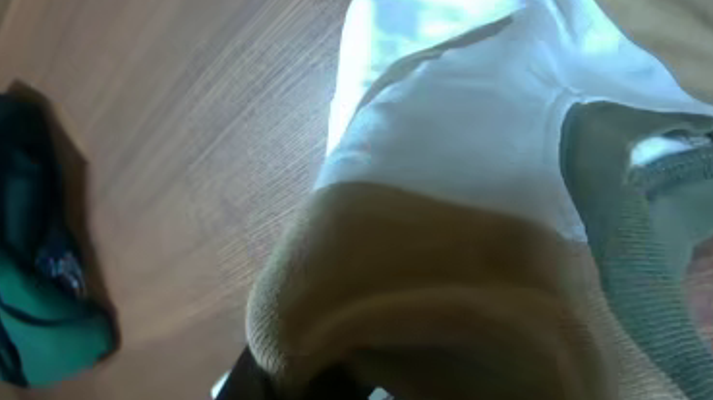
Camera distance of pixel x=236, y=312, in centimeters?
46.3 centimeters.

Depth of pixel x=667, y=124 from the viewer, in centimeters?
21.8 centimeters.

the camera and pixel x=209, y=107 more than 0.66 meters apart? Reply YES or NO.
NO.

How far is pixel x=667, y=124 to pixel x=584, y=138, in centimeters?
2.7 centimeters.

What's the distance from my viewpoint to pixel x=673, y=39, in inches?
8.4 inches.

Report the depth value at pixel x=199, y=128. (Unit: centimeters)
43.8 centimeters.

